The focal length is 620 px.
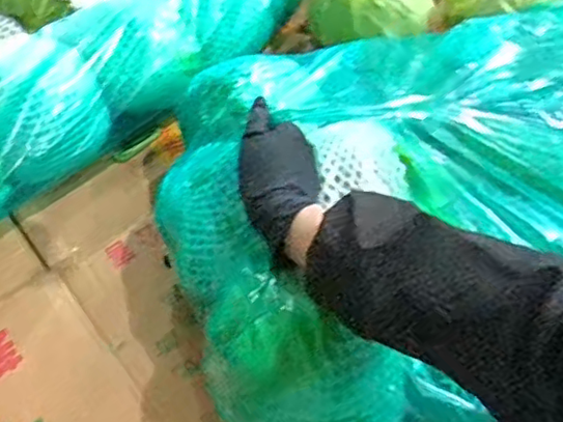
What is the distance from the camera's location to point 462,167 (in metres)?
0.572

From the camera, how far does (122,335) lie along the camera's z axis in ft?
2.033

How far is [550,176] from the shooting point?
0.581 m

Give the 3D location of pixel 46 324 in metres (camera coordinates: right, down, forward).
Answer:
(-0.243, 0.117, 0.610)

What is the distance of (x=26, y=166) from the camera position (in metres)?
0.623

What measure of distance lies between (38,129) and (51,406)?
0.284 meters

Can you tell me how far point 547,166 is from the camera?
1.924 ft

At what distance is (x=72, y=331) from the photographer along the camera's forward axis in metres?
0.612

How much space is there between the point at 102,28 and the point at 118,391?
1.307 feet

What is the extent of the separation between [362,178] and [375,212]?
0.502 feet

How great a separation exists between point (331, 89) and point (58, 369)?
0.389m

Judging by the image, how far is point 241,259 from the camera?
53.2cm

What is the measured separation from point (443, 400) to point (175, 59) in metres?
0.457

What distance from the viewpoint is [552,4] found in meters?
0.747

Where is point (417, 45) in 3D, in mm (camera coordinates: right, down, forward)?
(135, -176, 700)

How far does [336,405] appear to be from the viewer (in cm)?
47.7

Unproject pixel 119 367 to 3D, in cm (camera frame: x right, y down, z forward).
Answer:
(-16.3, 15.5, 60.3)
